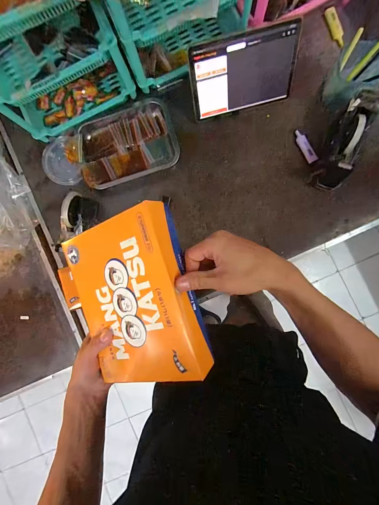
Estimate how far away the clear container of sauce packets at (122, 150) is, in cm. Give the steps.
Edge pixels: (81, 160), (174, 129)
Physical size parallel to the image plane ~ 26.5 cm
Apparent size = sqrt((174 - 81)**2 + (160 - 129)**2) = 98 px
Focal length ~ 240 px
Depth = focal length * physical size / apparent size = 240 * 26.5 / 98 = 64.9 cm
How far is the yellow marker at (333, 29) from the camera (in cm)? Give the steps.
Edge pixels: (327, 8), (342, 47)
Physical size parallel to the image plane ~ 11.2 cm
Apparent size = sqrt((342 - 327)**2 + (47 - 8)**2) = 42 px
Depth = focal length * physical size / apparent size = 240 * 11.2 / 42 = 64.0 cm
